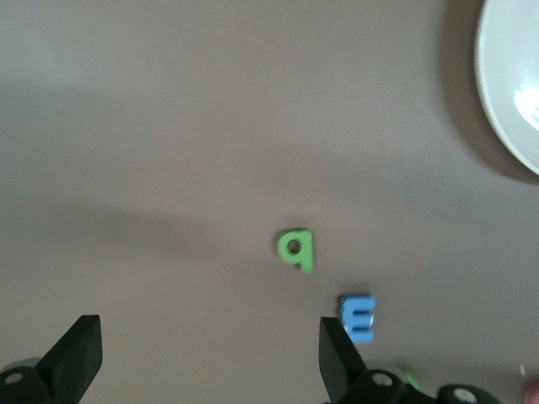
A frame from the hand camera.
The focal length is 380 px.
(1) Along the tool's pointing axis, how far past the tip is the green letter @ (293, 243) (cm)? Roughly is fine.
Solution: 11 cm
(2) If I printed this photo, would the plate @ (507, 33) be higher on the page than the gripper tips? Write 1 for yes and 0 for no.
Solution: 1
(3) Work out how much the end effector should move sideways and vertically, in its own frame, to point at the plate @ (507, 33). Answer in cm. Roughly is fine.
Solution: 18 cm to the right, 16 cm up
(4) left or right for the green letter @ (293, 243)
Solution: Right
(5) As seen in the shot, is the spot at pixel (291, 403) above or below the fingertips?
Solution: Below
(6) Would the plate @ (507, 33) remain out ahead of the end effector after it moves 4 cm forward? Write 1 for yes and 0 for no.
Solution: 1
